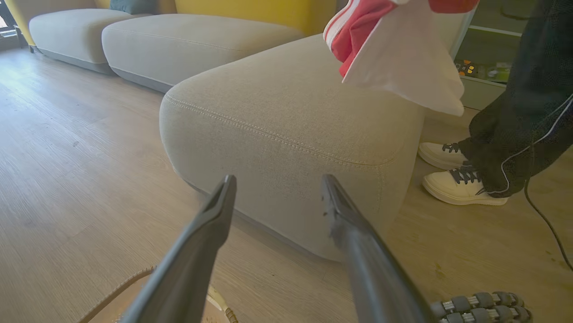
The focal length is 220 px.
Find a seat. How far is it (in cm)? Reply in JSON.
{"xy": [277, 112], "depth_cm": 40.1}
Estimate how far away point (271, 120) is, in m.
0.39
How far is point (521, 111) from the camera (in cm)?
52.7
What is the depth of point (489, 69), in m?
1.24
